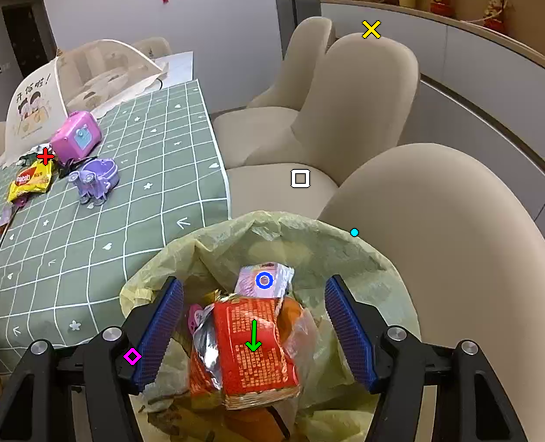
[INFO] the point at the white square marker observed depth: 84.9 cm
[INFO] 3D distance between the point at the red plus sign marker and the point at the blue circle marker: 60.4 cm
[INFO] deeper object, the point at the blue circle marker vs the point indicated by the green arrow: the point at the blue circle marker
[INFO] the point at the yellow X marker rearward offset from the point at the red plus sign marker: 30.2 cm
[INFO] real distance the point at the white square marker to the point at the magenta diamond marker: 81.4 cm
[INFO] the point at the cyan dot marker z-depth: 26.2 cm
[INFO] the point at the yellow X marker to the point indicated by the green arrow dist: 105.1 cm
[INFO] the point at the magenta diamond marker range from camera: 6.5 cm
